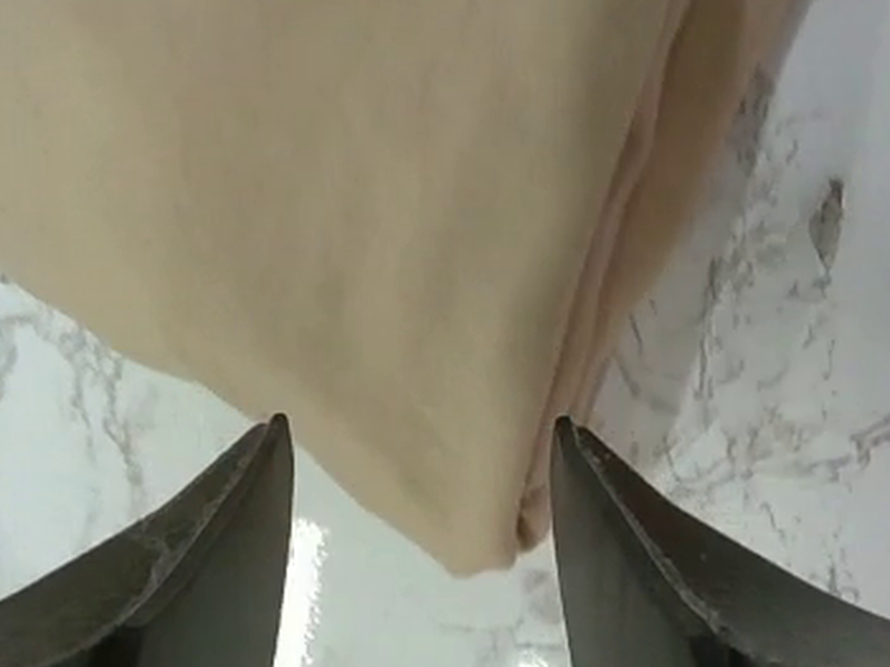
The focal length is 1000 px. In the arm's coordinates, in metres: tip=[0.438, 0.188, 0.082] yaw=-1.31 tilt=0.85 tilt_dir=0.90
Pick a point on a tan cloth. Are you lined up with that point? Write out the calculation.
Tan cloth: at (297, 3)
Going straight down, the gripper lands at: (537, 389)
Offset right in the picture: about -0.059 m
Offset up in the picture: about 0.071 m
Picture right, in the arm's axes = (cos(yaw), sin(yaw)) = (cos(-1.31), sin(-1.31)) = (0.258, -0.966)
Picture up, in the arm's axes = (-sin(yaw), cos(yaw)) = (0.966, 0.258)
Move = offset right * picture right + offset up * picture up = -0.059 * (0.258, -0.966) + 0.071 * (0.966, 0.258) = (0.053, 0.075) m
Target = tip + move = (0.438, 0.188) + (0.053, 0.075) = (0.491, 0.263) m
Distance to move = sqrt(0.053^2 + 0.075^2) = 0.092 m
Lined up (within 0.02 m)? 0.092 >= 0.02, so no
